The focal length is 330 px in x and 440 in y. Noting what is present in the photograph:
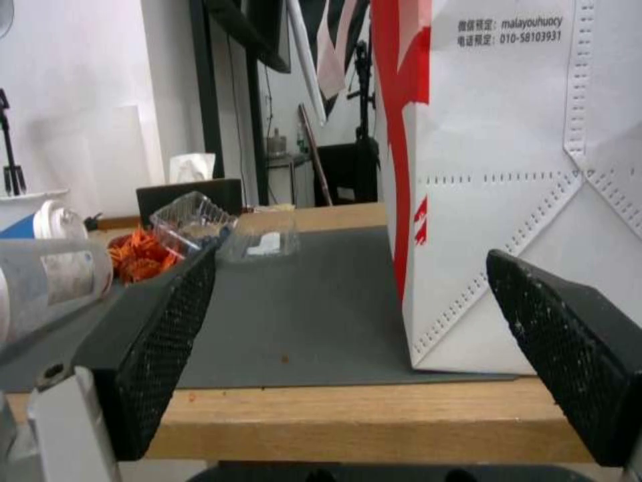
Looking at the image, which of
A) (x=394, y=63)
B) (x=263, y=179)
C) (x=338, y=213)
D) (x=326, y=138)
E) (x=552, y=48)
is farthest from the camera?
(x=326, y=138)

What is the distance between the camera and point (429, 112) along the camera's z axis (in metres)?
0.19

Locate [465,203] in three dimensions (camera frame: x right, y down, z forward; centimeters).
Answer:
(8.9, -1.7, 20.1)

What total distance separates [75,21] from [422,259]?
102.4 cm

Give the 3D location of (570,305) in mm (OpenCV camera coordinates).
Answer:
(65, 13, 84)

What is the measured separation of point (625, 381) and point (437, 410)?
5.64 inches

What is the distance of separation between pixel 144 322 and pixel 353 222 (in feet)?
2.02

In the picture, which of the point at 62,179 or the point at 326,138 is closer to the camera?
the point at 62,179

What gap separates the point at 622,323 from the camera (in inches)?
3.08

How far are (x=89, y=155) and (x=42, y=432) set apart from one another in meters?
1.04

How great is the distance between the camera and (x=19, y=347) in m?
0.32

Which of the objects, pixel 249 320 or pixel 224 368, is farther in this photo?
pixel 249 320

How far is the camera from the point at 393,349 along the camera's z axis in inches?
10.26

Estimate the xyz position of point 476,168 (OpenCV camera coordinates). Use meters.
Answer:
(0.094, -0.033, 0.197)

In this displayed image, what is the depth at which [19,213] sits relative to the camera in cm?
53.4

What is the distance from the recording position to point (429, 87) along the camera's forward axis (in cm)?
19.2

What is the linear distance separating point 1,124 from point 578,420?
1.15m

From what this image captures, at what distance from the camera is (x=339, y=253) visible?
0.49 m

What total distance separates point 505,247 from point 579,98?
7.6cm

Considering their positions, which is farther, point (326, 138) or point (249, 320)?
point (326, 138)

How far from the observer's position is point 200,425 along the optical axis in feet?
0.68

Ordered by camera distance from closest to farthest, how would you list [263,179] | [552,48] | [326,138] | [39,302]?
1. [552,48]
2. [39,302]
3. [263,179]
4. [326,138]

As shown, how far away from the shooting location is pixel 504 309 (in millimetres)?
112
